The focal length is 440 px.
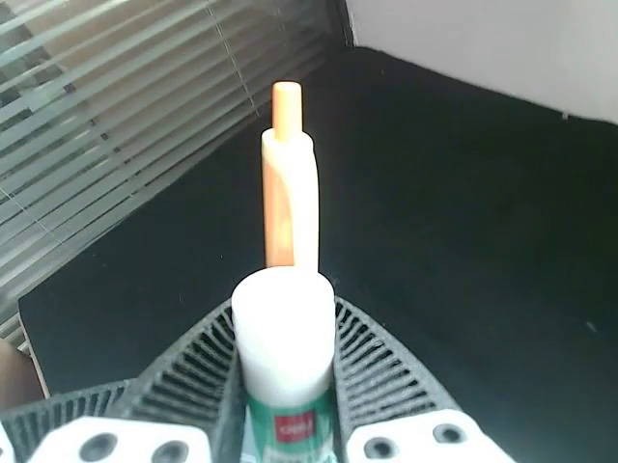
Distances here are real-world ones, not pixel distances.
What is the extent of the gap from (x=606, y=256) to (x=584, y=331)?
0.081 meters

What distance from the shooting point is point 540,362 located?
331 millimetres

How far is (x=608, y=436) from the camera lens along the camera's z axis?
0.952 feet

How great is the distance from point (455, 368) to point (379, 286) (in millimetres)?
99

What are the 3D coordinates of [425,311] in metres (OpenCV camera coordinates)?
(0.106, 0.075, 0.384)

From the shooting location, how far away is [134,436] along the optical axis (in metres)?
0.072

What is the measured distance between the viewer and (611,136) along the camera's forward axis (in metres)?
0.453

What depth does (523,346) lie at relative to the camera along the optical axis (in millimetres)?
341

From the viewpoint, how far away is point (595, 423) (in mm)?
297

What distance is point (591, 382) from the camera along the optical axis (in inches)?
12.34

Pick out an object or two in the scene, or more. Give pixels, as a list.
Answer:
- white-capped glue stick [285, 338]
- orange pen [284, 174]

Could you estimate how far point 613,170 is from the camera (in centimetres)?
42.8

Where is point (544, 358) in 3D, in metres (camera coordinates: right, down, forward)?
(0.181, 0.101, 0.332)

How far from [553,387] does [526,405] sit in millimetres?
24

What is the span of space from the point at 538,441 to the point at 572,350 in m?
0.074
